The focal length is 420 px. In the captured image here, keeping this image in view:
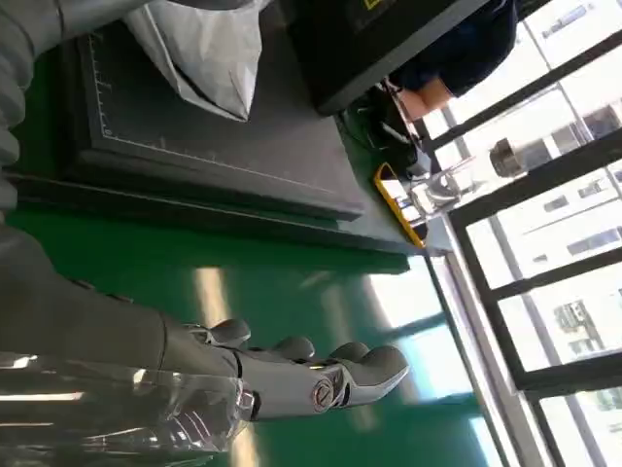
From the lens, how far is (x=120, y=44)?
35.2 centimetres

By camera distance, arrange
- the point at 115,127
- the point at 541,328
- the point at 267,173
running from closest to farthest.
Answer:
1. the point at 115,127
2. the point at 267,173
3. the point at 541,328

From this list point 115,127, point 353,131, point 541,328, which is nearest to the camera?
point 115,127

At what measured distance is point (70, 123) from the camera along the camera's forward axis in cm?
30.6

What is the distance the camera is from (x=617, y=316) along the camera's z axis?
2.935 m

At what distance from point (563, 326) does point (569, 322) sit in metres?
0.049

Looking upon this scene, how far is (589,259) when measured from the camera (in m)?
3.047

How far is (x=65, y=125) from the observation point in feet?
1.017

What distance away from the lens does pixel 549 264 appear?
3.372 meters

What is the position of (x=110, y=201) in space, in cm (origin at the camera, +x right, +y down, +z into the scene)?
(-16.7, -2.6, 34.4)

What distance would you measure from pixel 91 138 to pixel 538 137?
4.092 meters

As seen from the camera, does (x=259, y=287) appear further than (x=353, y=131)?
No

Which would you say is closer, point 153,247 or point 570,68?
point 153,247

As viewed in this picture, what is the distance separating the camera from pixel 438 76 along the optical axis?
1.310 m

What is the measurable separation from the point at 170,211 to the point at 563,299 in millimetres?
3483

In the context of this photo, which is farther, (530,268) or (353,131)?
(530,268)

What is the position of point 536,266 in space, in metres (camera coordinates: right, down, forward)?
(1.827, 0.264, 3.441)

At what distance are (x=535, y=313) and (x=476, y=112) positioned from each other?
1937mm

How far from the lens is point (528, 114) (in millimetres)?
3782

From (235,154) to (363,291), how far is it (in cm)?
35.6

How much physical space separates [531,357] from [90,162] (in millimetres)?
3568

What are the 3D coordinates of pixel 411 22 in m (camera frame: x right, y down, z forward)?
(0.120, -0.252, 0.506)

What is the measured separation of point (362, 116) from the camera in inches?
32.04
